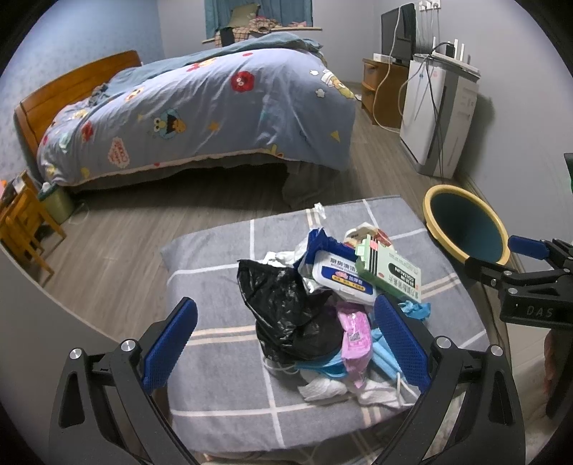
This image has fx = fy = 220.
**Question:** What's the distance between the spot at 345,152 and the spot at 383,130 (millimeters)? Leave out the unit.
**Answer:** 960

**Question:** What's the distance between the spot at 450,316 and the spot at 142,275 (millimeters)? Leave out the unit.
**Answer:** 845

**Question:** What's the distance between the spot at 222,410 and the spot at 176,119 (millimeters)? Leave out the unit.
**Answer:** 827

**Question:** For this image, determine the depth of the spot at 238,52. Answer in millimeters. Leave out the unit.
**Answer:** 604

